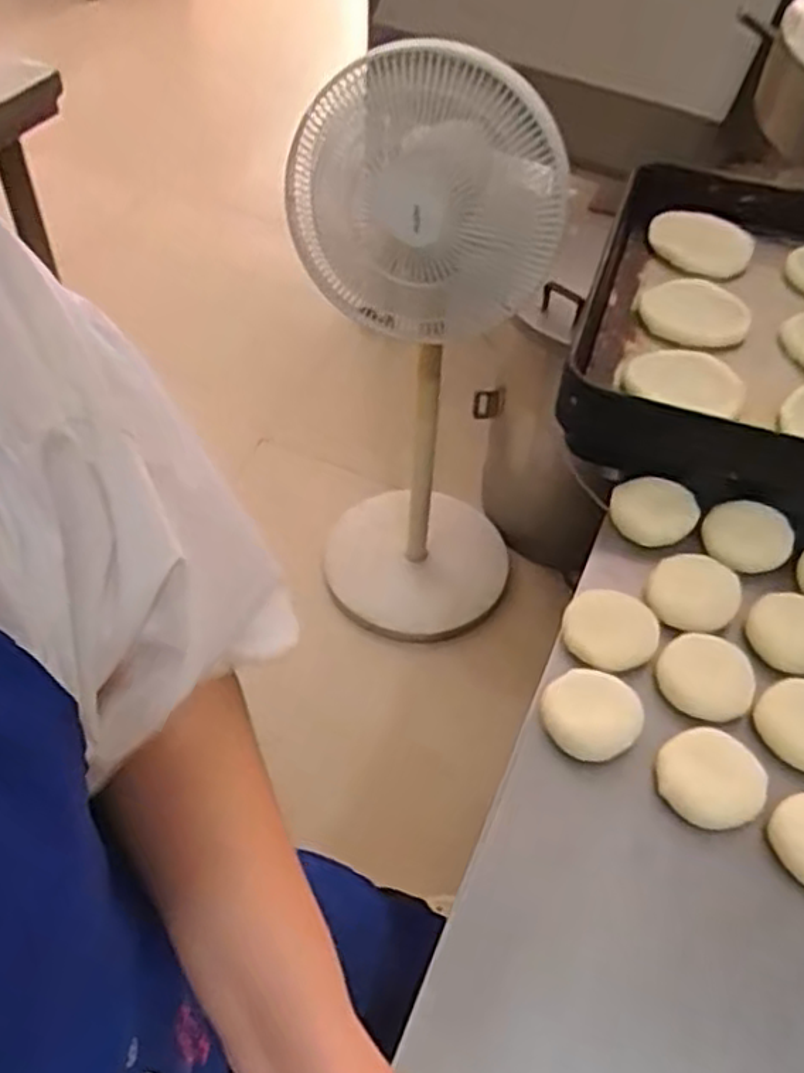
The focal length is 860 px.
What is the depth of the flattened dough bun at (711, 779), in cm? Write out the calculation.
Opposite edges: (654, 779), (768, 779)
Actual size ≈ 7.6 cm
Size in the image = 768 − 654 = 114 px
Distance = focal length × actual size / size in the image = 860 × 7.6 / 114 = 57.3 cm
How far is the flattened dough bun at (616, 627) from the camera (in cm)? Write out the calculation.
Opposite edges: (559, 632), (660, 632)
Actual size ≈ 7.6 cm
Size in the image = 660 − 559 = 101 px
Distance = focal length × actual size / size in the image = 860 × 7.6 / 101 = 64.7 cm
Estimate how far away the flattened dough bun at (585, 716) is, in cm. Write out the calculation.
Opposite edges: (538, 715), (645, 715)
Actual size ≈ 7.5 cm
Size in the image = 645 − 538 = 107 px
Distance = focal length × actual size / size in the image = 860 × 7.5 / 107 = 60.3 cm
